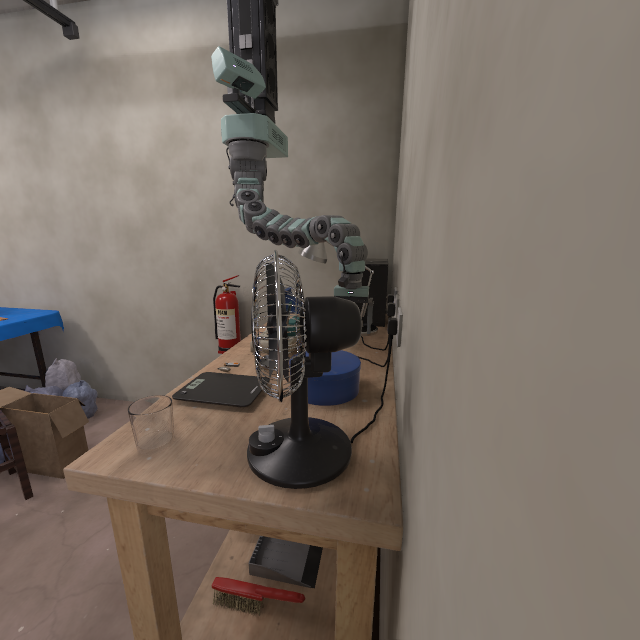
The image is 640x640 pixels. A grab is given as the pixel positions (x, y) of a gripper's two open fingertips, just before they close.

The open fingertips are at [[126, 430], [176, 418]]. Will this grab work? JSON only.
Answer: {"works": true}

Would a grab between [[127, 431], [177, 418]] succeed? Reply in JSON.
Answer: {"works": true}

